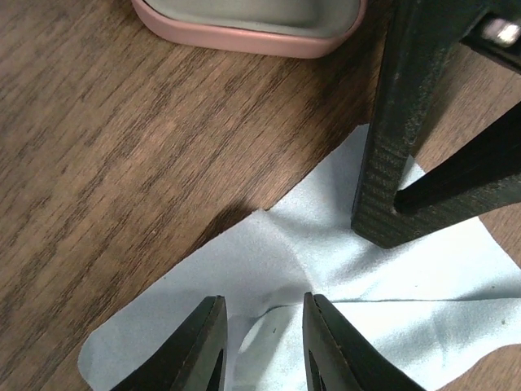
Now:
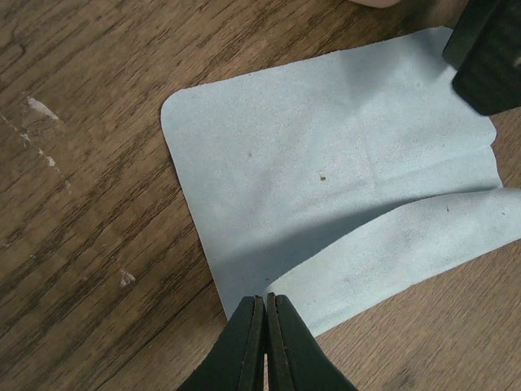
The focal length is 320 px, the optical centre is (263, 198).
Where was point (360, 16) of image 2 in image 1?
[290, 70]
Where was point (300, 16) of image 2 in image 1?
[214, 83]
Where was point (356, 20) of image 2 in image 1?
[285, 76]
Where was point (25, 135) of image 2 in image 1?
out of view
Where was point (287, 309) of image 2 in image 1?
on the gripper
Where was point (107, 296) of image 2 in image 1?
out of view
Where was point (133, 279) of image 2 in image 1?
out of view
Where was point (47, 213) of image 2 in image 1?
out of view
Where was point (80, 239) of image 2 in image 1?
out of view
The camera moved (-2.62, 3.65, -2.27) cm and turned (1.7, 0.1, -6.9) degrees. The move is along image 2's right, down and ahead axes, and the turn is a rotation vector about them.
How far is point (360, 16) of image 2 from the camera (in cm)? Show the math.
Match in image 1: (290, 70)
Lens distortion: small
Corrected for the turn = (290, 70) rotated by (-1.7, -0.1, 6.9) degrees = (304, 85)
Parallax in y = 85 - 16 = 69 px
Pixels from centre = 85 - 198 = -113 px
Depth = (focal length · move down - pixels from centre · move ahead) / parallax = (320 · 3.65 - (-113) · (-2.27)) / 69 = (1168 - 256.51) / 69 = 911.49 / 69 = 13.2 cm
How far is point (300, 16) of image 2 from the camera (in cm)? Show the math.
Match in image 1: (214, 83)
Lens distortion: small
Corrected for the turn = (214, 83) rotated by (-1.7, -0.1, 6.9) degrees = (227, 89)
Parallax in x = 227 - 300 = -73 px
Pixels from centre = 227 - 263 = -36 px
Depth = (focal length · move right - pixels from centre · move ahead) / parallax = (320 · (-2.62) - (-36) · (-2.27)) / (-73) = (-838.4 - 81.72) / (-73) = -920.12 / (-73) = 12.6 cm
